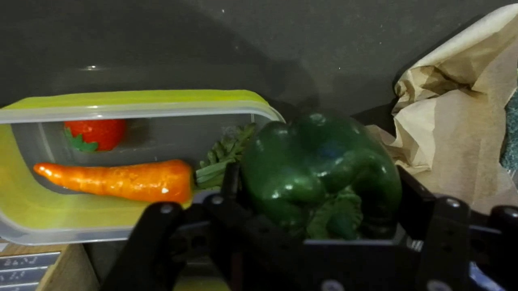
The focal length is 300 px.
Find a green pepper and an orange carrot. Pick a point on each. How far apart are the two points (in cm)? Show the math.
Green pepper: at (319, 171), depth ≈ 12.3 cm
Orange carrot: at (151, 182), depth ≈ 26.2 cm
Offset in the image plane ≈ 12.2 cm
Depth offset = 26.2 − 12.3 = 13.9 cm
Total distance = √(offset in the image plane² + depth offset²) = √(12.2² + 13.9²) = 18.5 cm
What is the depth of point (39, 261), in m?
0.287
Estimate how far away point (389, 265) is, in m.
0.087
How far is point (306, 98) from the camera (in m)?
0.278
